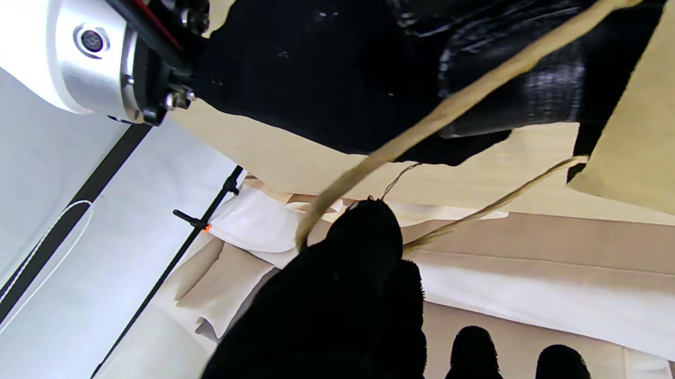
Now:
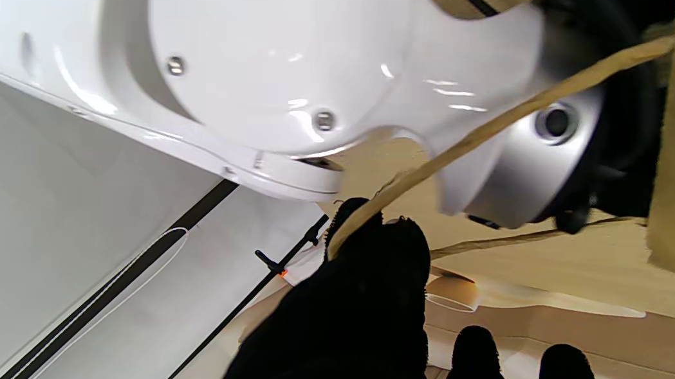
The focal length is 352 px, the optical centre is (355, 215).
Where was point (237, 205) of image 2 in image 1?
[141, 165]
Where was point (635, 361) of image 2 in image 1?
[498, 254]
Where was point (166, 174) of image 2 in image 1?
[47, 145]
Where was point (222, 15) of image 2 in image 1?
out of view
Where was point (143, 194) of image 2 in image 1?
[26, 172]
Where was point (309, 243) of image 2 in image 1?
[229, 194]
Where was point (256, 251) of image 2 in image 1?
[174, 211]
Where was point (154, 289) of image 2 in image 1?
[72, 266]
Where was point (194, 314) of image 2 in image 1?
[124, 282]
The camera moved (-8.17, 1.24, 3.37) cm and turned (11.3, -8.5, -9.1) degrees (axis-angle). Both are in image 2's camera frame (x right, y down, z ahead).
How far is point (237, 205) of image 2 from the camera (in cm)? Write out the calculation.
Match in image 1: (141, 165)
Lens distortion: small
Without the rotation = (141, 165) rotated by (-11.3, 8.5, 9.1) degrees = (214, 209)
Parallax in x = 214 - 237 = -23 px
Pixels from centre = 214 - 355 = -141 px
Depth = (focal length · move right - pixels from centre · move ahead) / parallax = (352 · (-8.17) - (-141) · 3.37) / (-23) = (-2875.84 - (-475.17)) / (-23) = -2400.67 / (-23) = 104.4 cm
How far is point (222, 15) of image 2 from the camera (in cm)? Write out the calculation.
Match in image 1: out of view, so can't triangulate
Depth ≈ 9.2 cm
